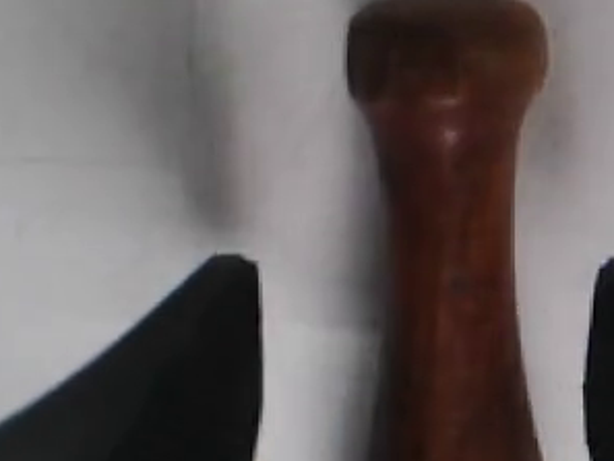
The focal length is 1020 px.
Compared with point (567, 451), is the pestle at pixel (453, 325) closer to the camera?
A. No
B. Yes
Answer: B
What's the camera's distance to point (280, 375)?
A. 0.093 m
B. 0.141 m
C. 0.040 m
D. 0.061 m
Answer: B
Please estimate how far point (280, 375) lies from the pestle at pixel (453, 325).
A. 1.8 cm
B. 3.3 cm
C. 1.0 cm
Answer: B
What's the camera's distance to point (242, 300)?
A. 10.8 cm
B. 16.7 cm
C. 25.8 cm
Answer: A
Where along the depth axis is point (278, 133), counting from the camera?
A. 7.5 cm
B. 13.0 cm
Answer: B
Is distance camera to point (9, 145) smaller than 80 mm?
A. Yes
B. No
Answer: B
